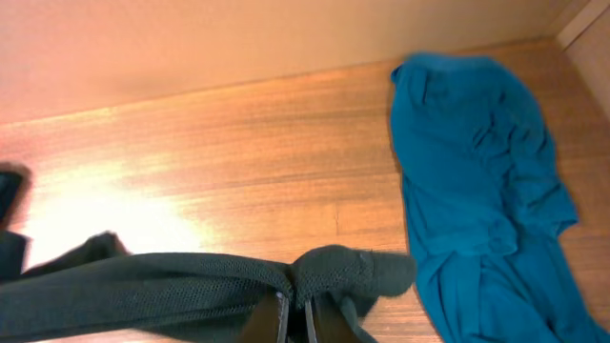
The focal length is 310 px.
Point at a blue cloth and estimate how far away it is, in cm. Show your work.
Pixel: (492, 211)
Endpoints: (408, 226), (563, 184)
Size in the image = sqrt((563 - 408)**2 + (226 - 184)**2) = 161 px
Physical size ~ 23.6 cm
Distance from the camera = focal length * physical size / size in the image = 310 * 23.6 / 161 = 45.4 cm
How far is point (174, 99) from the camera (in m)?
0.651
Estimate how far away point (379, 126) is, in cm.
56.9
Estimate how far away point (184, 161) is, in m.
0.586
